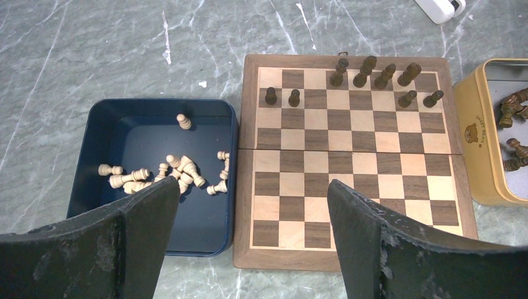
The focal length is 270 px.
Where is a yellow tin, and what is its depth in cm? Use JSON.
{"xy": [497, 79], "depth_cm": 39.0}
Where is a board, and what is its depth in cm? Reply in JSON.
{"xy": [354, 139], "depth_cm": 34.9}
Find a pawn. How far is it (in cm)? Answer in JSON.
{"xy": [431, 99], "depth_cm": 34.8}
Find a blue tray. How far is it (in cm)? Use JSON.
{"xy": [134, 133], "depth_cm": 38.4}
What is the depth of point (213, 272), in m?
0.333
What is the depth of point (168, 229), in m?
0.134
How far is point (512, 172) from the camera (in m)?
0.355
